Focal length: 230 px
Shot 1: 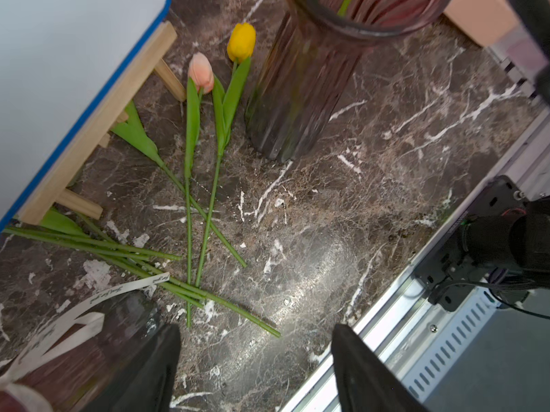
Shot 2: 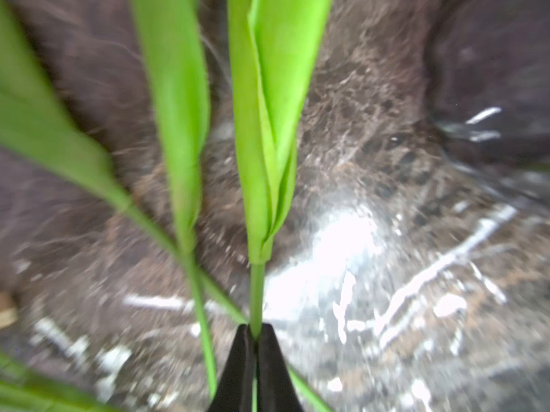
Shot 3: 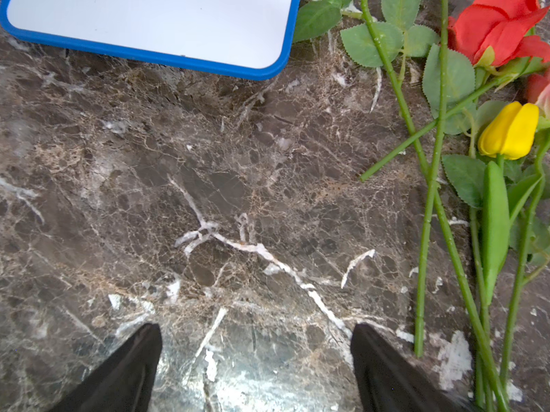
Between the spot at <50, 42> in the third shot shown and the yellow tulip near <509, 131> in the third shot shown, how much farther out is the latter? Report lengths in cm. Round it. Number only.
7
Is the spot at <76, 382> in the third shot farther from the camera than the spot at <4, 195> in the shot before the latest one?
Yes.
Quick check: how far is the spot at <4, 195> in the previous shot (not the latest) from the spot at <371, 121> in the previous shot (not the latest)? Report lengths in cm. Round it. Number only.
17
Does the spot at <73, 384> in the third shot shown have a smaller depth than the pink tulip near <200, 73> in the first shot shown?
Yes.
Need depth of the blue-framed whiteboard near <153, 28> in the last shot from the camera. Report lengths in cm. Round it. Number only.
16
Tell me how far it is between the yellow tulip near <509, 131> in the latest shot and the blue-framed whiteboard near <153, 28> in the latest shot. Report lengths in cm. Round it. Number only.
30
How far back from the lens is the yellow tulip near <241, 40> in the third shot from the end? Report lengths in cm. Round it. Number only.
30
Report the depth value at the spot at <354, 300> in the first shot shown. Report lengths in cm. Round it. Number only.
33
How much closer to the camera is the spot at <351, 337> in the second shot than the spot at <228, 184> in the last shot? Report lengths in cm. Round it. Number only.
5
